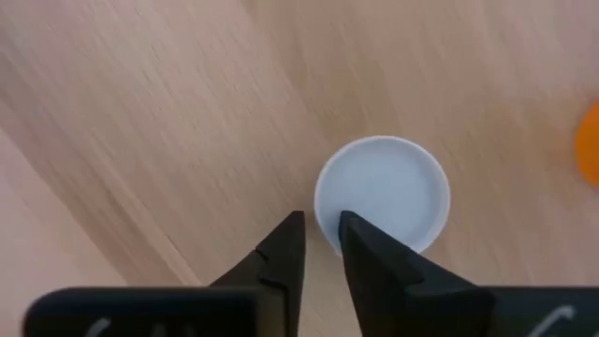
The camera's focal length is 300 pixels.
Query: How does the arm need to move the fingertips, in the gripper frame, to reach the white cap? Round it.
Result: Right 1 inch, then up 0 inches, then forward 1 inch.
